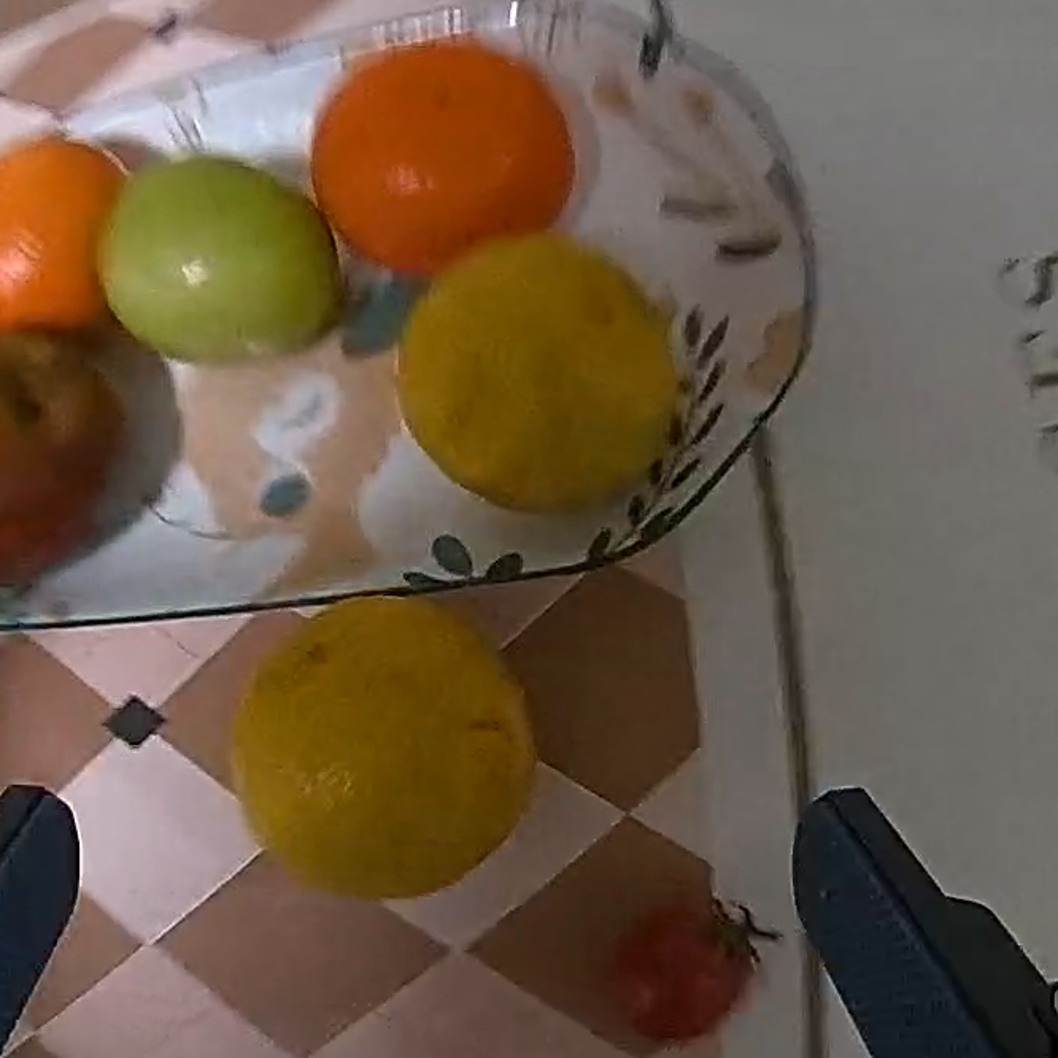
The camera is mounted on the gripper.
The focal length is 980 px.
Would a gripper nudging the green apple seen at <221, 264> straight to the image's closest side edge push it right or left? left
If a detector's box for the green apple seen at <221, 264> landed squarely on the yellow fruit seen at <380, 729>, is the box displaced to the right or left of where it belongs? right
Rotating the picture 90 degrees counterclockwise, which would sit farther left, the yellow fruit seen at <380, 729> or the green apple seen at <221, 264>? the green apple
